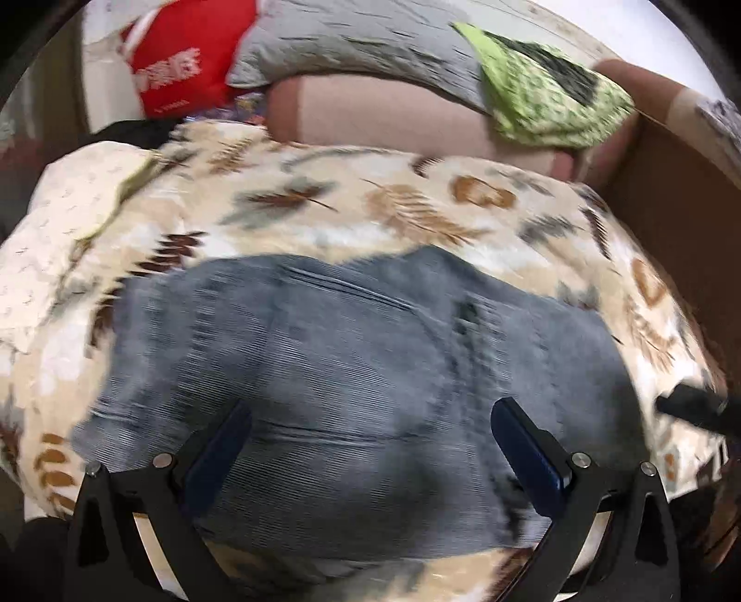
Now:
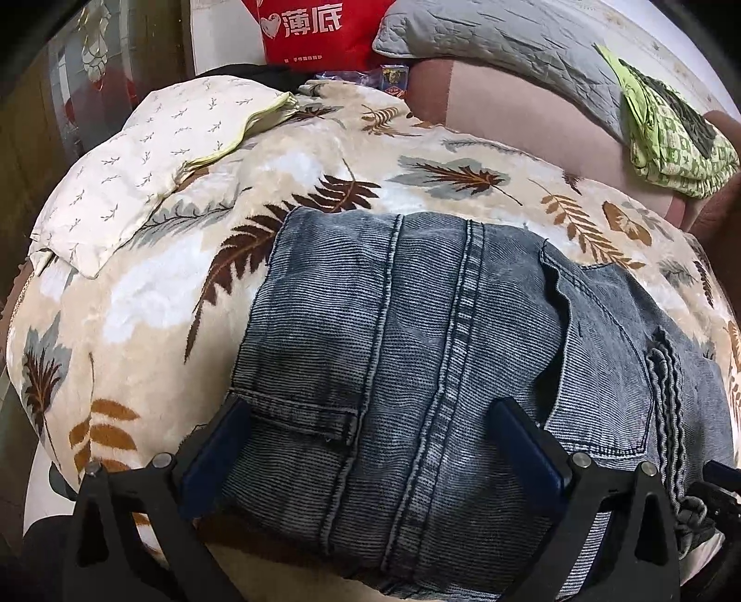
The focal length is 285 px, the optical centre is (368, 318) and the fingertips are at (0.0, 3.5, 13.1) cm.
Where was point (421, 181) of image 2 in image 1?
[244, 216]
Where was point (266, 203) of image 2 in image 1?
[115, 278]
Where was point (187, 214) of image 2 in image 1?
[77, 290]
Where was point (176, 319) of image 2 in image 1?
[77, 371]
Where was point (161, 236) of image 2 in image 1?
[63, 311]
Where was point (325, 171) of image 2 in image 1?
[164, 231]
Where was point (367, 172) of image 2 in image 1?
[200, 220]
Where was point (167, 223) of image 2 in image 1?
[67, 299]
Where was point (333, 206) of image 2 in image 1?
[167, 263]
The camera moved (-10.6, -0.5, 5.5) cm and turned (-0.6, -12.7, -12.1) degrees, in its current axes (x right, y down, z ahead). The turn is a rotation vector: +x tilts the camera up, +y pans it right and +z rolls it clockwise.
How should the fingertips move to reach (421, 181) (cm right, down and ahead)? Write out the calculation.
Same point in image 1: (244, 216)
Lens distortion: too large to triangulate
Depth ≈ 26.3 cm
Right of the camera ≈ 5.3 cm
Down from the camera ≈ -13.9 cm
Offset = (right, down, depth) - fingertips = (5.3, -13.9, 26.3) - (0.0, 3.5, 13.1) = (5.3, -17.4, 13.2) cm
Would the fingertips close on that exact spot? no
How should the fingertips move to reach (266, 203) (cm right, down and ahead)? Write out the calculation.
Same point in image 1: (115, 278)
Lens distortion: too large to triangulate
Depth ≈ 17.3 cm
Right of the camera ≈ -7.0 cm
Down from the camera ≈ -7.8 cm
Offset = (right, down, depth) - fingertips = (-7.0, -7.8, 17.3) - (0.0, 3.5, 13.1) = (-7.0, -11.3, 4.2) cm
Would the fingertips close on that exact spot? no
